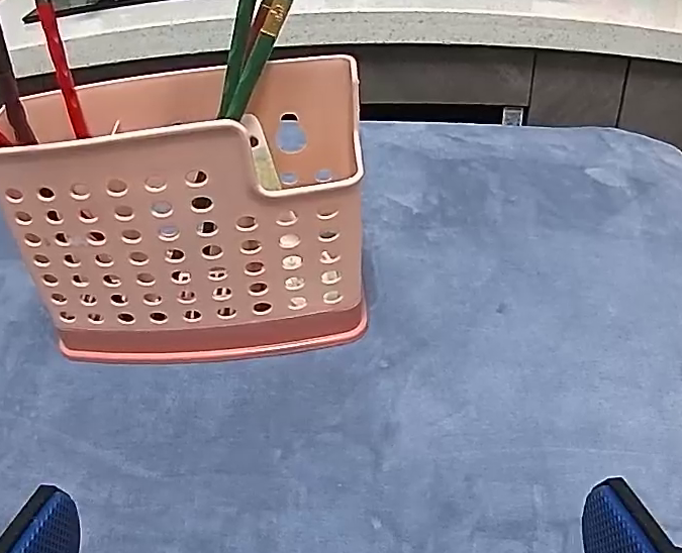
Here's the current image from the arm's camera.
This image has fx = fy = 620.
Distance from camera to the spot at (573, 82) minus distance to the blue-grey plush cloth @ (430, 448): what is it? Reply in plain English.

The spot at (573, 82) is farther from the camera than the blue-grey plush cloth @ (430, 448) by 387 millimetres.

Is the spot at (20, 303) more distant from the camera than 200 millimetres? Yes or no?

yes

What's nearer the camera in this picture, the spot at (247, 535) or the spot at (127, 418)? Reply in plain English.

Between the spot at (247, 535) and the spot at (127, 418), the one closer to the camera is the spot at (247, 535).

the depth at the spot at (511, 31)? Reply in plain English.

The distance between the camera and the spot at (511, 31) comes out to 637 millimetres.

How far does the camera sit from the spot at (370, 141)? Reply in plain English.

The spot at (370, 141) lies at roughly 514 millimetres from the camera.

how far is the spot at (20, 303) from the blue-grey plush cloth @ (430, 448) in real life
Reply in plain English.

The straight-line distance between the blue-grey plush cloth @ (430, 448) and the spot at (20, 303) is 286 millimetres.

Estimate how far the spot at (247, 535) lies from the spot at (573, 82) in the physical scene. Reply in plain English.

As the crow flies, the spot at (573, 82) to the spot at (247, 535) is 632 millimetres.

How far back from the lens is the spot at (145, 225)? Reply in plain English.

The range from the camera to the spot at (145, 225) is 284 millimetres.

